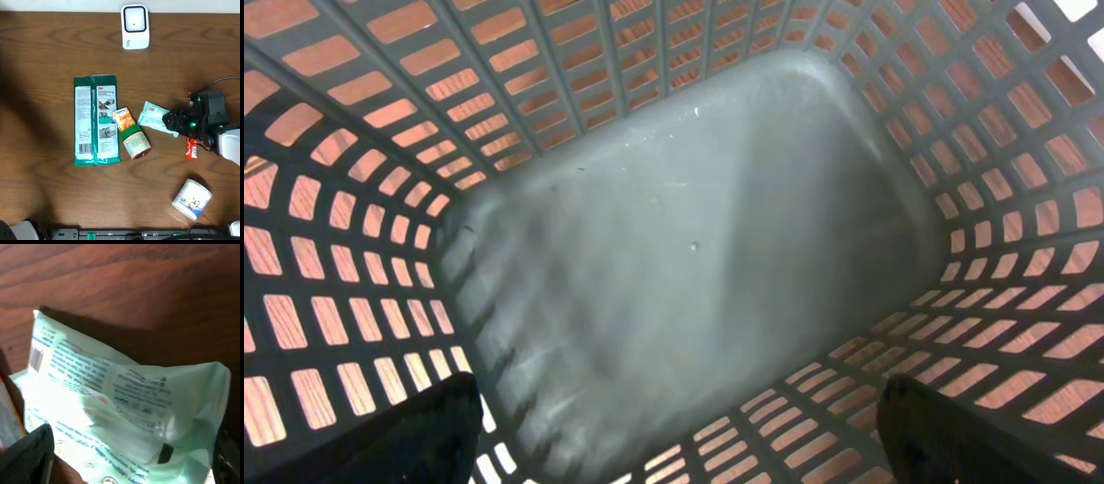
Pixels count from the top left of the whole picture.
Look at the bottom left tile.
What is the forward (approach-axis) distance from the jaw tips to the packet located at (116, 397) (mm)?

16 millimeters

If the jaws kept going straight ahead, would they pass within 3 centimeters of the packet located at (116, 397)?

yes

